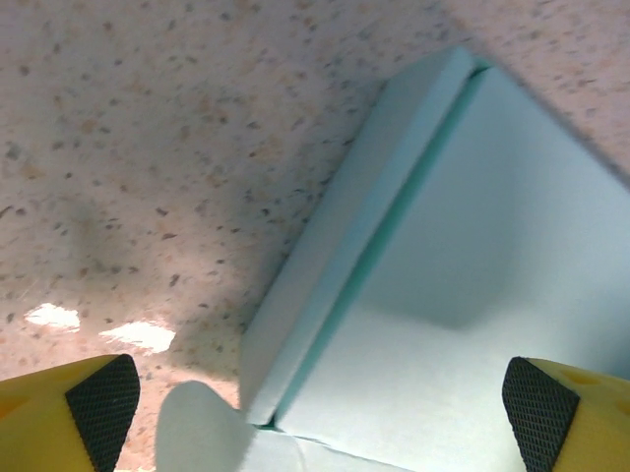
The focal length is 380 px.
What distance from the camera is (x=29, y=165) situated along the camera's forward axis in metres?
0.101

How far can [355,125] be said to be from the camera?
12.3cm

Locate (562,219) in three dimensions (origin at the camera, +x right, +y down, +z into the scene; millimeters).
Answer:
(69, -4, 105)

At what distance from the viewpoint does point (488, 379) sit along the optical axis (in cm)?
11.2

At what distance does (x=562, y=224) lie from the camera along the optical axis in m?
0.106

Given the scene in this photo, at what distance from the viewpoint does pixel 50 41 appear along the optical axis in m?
0.096

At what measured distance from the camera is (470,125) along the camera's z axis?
90 millimetres

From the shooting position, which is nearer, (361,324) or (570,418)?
(570,418)

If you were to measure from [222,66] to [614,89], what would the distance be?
0.149 m

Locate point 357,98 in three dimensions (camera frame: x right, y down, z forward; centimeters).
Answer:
(1.4, -4.3, 12.1)

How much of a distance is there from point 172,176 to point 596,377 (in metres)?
0.114

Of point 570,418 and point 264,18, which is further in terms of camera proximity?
point 264,18

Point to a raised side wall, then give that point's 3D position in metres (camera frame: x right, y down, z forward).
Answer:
[335, 265], at (0.005, 0.007, 0.093)

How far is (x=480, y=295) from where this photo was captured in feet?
0.341

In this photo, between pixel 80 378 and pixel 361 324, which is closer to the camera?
pixel 80 378

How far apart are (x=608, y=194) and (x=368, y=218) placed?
0.072 m

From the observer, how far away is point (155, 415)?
0.130 meters

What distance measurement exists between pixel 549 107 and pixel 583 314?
77 millimetres
